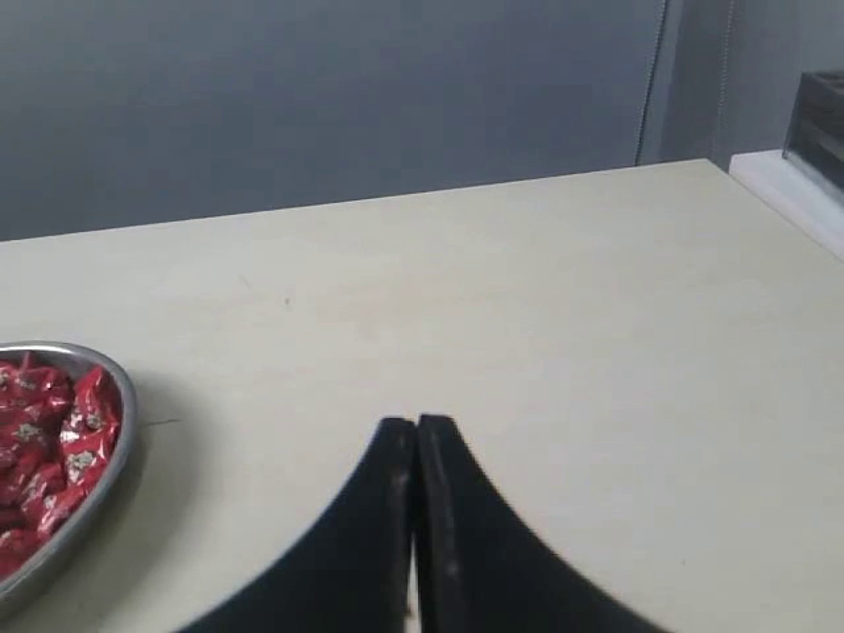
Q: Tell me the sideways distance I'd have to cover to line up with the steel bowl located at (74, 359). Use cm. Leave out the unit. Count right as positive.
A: -23
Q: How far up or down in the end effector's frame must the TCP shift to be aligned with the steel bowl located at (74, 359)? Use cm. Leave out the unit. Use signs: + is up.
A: -13
